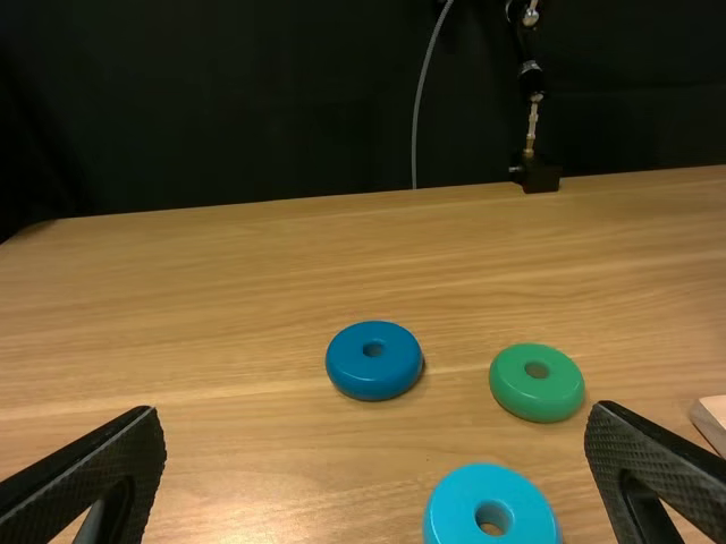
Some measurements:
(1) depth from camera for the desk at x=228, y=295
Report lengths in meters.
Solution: 0.41 m
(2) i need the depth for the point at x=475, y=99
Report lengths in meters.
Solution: 0.65 m
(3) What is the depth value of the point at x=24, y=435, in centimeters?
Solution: 28 cm
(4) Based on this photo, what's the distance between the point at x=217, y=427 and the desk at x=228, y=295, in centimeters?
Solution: 16 cm
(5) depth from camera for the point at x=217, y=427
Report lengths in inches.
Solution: 11 in
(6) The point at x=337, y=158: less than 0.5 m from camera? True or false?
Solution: false
